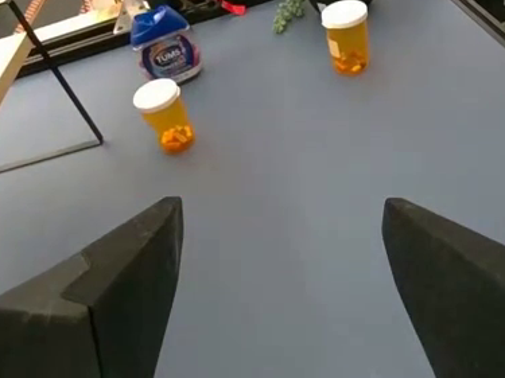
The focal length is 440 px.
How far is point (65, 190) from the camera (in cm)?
45.0
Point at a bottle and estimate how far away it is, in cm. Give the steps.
Location: (162, 41)
Opposite edges: (151, 11), (179, 82)
Span in pixels = √((179 − 151)² + (82 − 11)²) = 76 px
Real span ≈ 8.9 cm
Distance = focal length × real span / span in pixels = 440 × 8.9 / 76 = 51.5 cm
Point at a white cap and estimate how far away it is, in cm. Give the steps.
Location: (344, 14)
Opposite edges: (322, 16), (366, 11)
Span in pixels = √((366 − 322)² + (16 − 11)²) = 44 px
Real span ≈ 4.4 cm
Distance = focal length × real span / span in pixels = 440 × 4.4 / 44 = 44.0 cm
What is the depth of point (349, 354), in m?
0.265
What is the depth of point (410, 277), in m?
0.091
